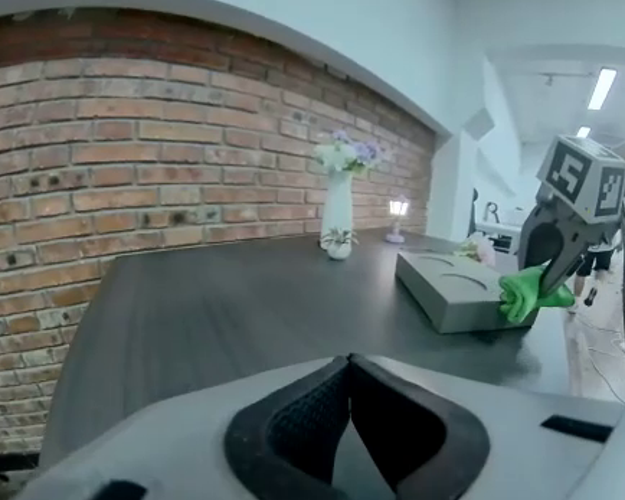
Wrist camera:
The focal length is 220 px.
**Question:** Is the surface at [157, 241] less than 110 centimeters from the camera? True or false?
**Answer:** true

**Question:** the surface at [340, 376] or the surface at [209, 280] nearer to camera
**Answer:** the surface at [340, 376]

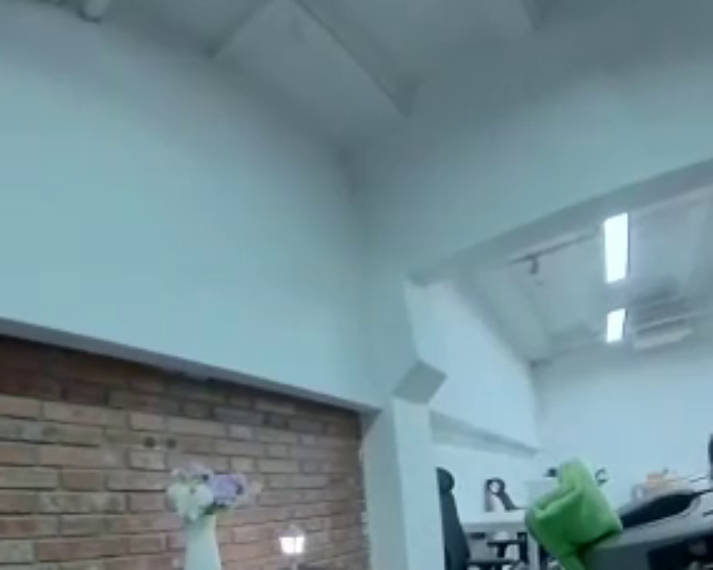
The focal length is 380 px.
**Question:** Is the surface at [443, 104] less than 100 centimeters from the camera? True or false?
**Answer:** false

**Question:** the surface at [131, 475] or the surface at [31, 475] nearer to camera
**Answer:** the surface at [31, 475]

